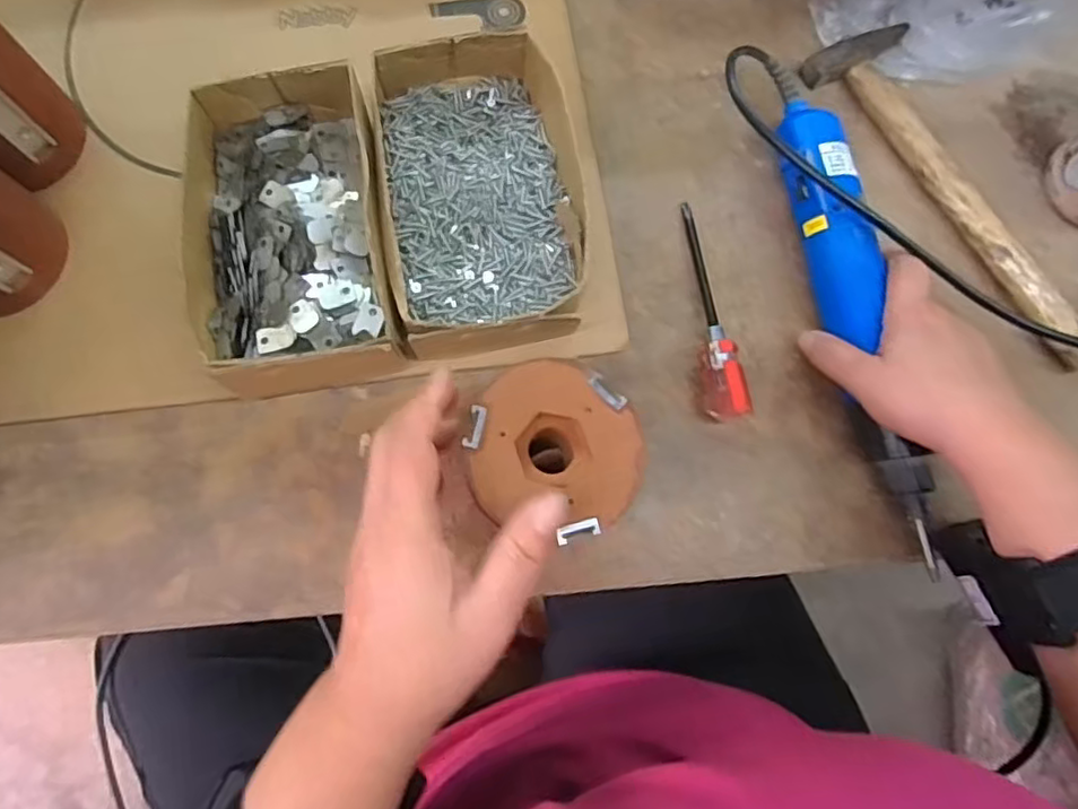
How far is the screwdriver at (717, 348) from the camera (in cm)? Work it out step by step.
Edge pixels: (686, 203), (729, 420)
Actual size across the view ≈ 13.1 cm
Size in the image = sqrt((729 - 686)^2 + (420 - 203)^2) = 221 px
Focal length ≈ 700 px
Depth = focal length * actual size / size in the image = 700 * 13.1 / 221 = 41.5 cm
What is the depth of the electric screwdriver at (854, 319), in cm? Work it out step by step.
Edge pixels: (808, 101), (929, 568)
Actual size across the view ≈ 27.2 cm
Size in the image = sqrt((929 - 808)^2 + (568 - 101)^2) = 482 px
Depth = focal length * actual size / size in the image = 700 * 27.2 / 482 = 39.5 cm
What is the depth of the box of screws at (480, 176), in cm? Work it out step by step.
Edge pixels: (462, 36), (500, 346)
Actual size across the view ≈ 18.3 cm
Size in the image = sqrt((500 - 462)^2 + (346 - 36)^2) = 312 px
Depth = focal length * actual size / size in the image = 700 * 18.3 / 312 = 41.1 cm
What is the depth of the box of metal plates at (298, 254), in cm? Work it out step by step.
Edge pixels: (256, 76), (307, 391)
Actual size across the view ≈ 18.4 cm
Size in the image = sqrt((307 - 256)^2 + (391 - 76)^2) = 319 px
Depth = focal length * actual size / size in the image = 700 * 18.4 / 319 = 40.4 cm
